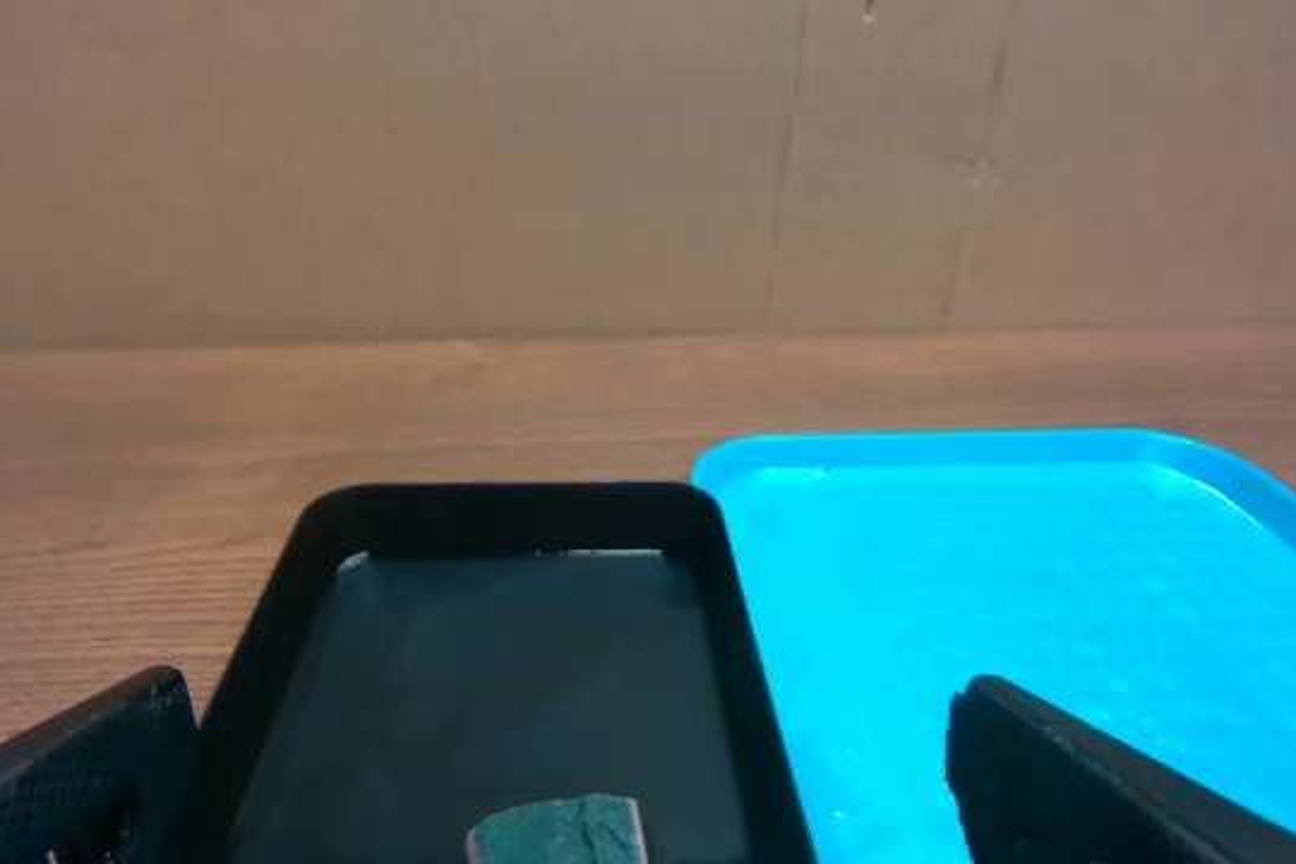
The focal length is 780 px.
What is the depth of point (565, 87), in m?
0.524
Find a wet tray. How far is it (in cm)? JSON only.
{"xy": [1090, 562], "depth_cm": 36.7}
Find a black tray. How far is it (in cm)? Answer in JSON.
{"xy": [493, 661], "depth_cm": 31.6}
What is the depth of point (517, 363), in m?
0.568
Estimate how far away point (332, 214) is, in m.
0.559
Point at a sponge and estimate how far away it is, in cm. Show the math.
Position in the image: (584, 829)
Opposite edges: (474, 829), (639, 829)
Size in the image = 639 - 474 = 165 px
Physical size ≈ 4.9 cm
Distance from the camera = focal length * physical size / size in the image = 780 * 4.9 / 165 = 23.2 cm
